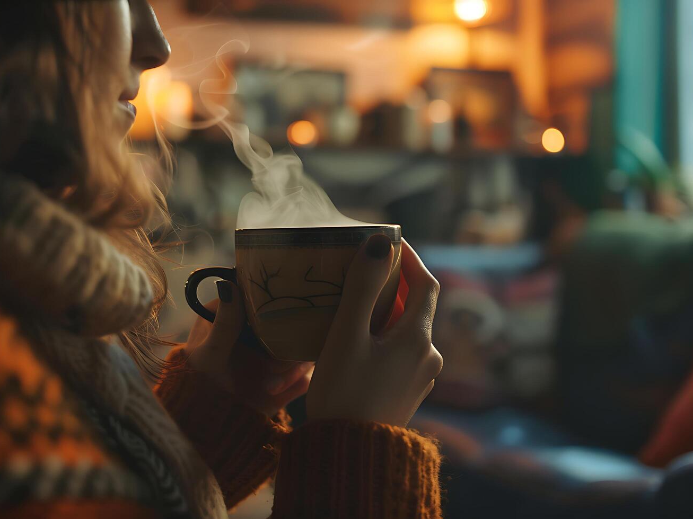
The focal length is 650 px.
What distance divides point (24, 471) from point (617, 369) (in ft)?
6.50

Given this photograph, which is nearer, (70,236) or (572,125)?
(70,236)

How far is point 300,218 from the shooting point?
0.76m

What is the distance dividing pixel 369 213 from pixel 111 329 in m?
2.95

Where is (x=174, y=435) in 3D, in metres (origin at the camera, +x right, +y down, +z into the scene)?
(-0.12, 0.13, 0.47)

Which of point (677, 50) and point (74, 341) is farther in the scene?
point (677, 50)

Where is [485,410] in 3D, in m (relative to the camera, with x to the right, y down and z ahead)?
(0.45, 0.49, 2.14)

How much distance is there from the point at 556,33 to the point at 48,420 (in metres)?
3.63

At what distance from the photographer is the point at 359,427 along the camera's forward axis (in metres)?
0.48

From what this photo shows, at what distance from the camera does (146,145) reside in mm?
1188

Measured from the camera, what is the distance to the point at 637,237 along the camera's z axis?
213 cm

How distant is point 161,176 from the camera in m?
0.77

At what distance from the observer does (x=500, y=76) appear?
3.53 metres

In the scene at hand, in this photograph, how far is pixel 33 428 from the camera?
31 centimetres

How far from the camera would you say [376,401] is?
1.64 ft

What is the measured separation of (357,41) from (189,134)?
98cm

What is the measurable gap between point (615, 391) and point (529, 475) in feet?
1.82

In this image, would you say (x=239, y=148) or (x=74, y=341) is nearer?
(x=74, y=341)

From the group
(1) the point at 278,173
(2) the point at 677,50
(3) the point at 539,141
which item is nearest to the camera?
(1) the point at 278,173

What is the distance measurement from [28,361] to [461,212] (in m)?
3.24

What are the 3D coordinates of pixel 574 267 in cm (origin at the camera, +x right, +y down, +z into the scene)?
(80, 3, 230)

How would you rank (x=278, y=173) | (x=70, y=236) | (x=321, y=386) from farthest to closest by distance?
(x=278, y=173)
(x=321, y=386)
(x=70, y=236)

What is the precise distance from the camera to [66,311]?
36 cm
